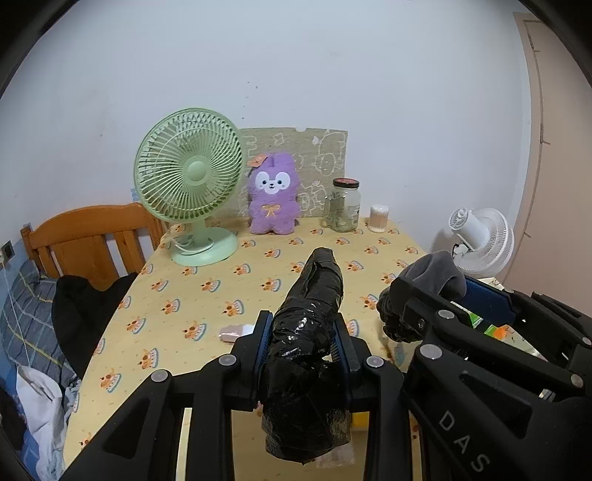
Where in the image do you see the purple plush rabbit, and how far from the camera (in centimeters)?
(273, 200), 56.0 centimeters

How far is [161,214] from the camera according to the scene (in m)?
0.353

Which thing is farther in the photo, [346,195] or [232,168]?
[346,195]

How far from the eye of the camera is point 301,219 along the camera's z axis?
0.688 m

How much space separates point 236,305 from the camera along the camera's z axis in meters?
0.367

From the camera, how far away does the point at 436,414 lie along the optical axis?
0.119ft

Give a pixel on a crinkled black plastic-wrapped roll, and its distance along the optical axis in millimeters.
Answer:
(309, 313), 86 millimeters

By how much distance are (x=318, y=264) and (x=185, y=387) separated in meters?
0.075

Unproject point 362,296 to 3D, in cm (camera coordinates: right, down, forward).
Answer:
(11.3, 6.8, 39.2)

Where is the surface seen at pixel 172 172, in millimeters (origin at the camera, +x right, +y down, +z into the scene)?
(-211, -143, 318)

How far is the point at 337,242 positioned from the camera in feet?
1.862

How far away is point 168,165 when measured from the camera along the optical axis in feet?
1.022

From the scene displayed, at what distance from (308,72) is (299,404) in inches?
27.68

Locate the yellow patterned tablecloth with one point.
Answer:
(229, 281)

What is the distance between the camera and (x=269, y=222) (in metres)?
0.578

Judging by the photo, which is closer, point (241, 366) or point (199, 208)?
point (241, 366)

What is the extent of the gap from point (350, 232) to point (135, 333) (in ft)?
1.858

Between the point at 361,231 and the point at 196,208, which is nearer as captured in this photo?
the point at 196,208

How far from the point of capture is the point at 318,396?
0.067 meters

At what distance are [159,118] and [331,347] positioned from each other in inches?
28.21
